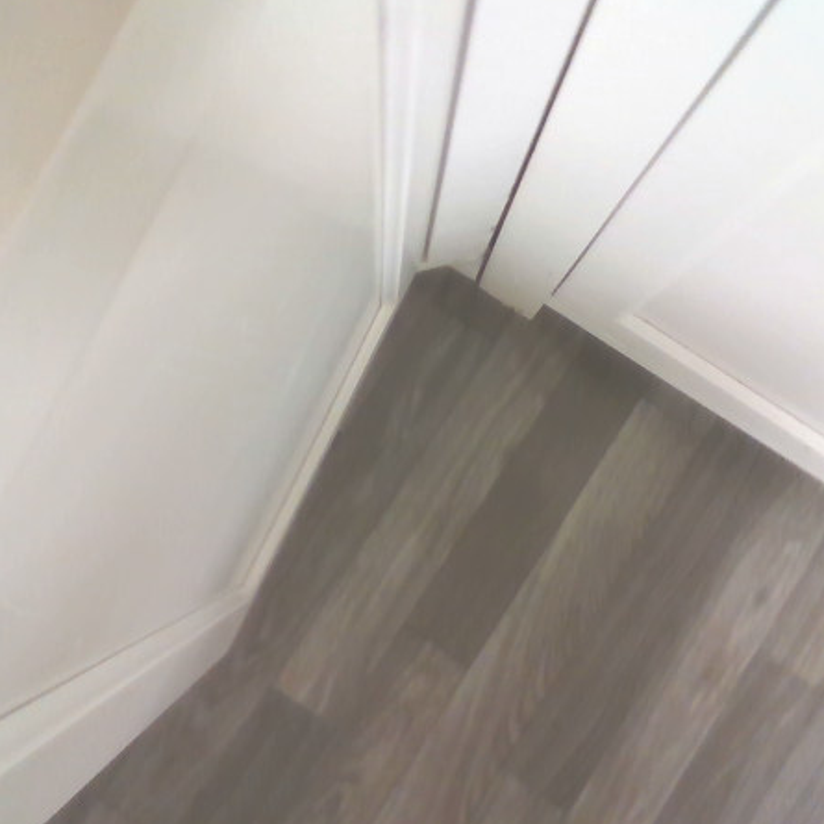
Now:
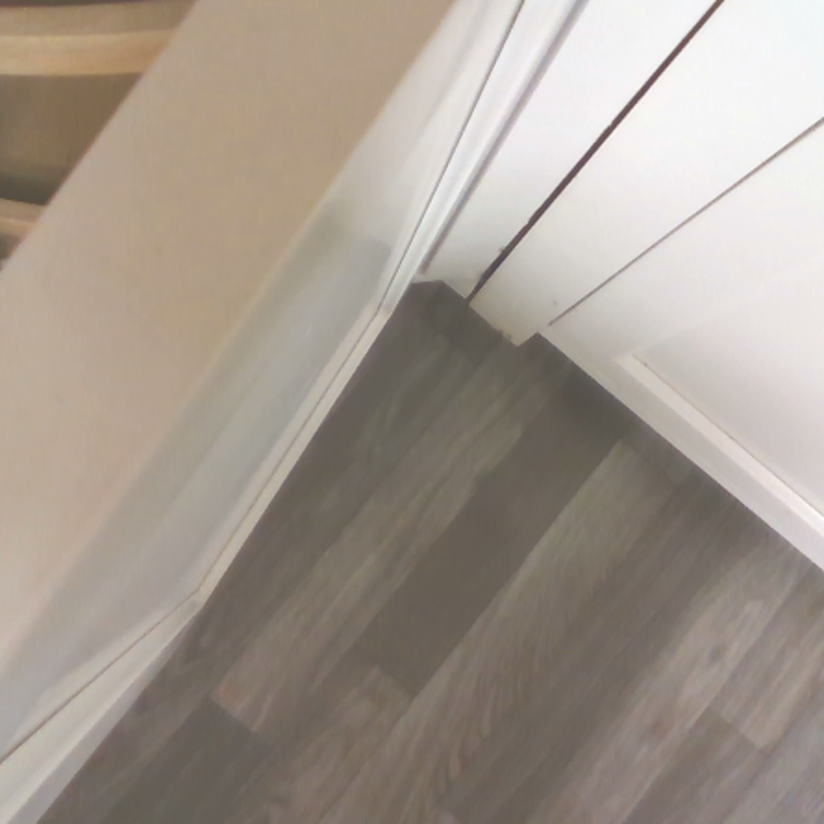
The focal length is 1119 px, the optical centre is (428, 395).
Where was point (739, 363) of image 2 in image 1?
[725, 310]
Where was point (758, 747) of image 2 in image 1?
[812, 684]
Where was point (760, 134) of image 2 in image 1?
[676, 89]
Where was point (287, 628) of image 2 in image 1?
[339, 614]
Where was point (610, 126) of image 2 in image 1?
[551, 99]
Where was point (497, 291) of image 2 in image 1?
[499, 270]
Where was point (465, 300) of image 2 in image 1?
[475, 282]
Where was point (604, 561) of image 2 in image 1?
[639, 519]
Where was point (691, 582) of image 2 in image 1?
[727, 530]
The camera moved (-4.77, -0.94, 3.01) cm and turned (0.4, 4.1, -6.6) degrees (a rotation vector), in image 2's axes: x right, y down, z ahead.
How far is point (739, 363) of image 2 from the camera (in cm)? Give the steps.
Match in image 1: (725, 310)
Lens distortion: small
Without the rotation = (725, 310) rotated by (-0.4, -4.1, 6.6) degrees = (648, 349)
Parallax in x = 648 - 739 = -91 px
Pixels from centre = 648 - 428 = 220 px
Depth = (focal length * move right - pixels from centre * move ahead) / parallax = (1119 * (-4.77) - 220 * 3.01) / (-91) = (-5337.63 - 662.2) / (-91) = -5999.83 / (-91) = 65.9 cm
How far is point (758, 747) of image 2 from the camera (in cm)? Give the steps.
Match in image 1: (812, 684)
Lens distortion: small
Without the rotation = (812, 684) rotated by (-0.4, -4.1, 6.6) degrees = (690, 723)
Parallax in x = 690 - 758 = -68 px
Pixels from centre = 690 - 428 = 262 px
Depth = (focal length * move right - pixels from centre * move ahead) / parallax = (1119 * (-4.77) - 262 * 3.01) / (-68) = (-5337.63 - 788.62) / (-68) = -6126.25 / (-68) = 90.1 cm
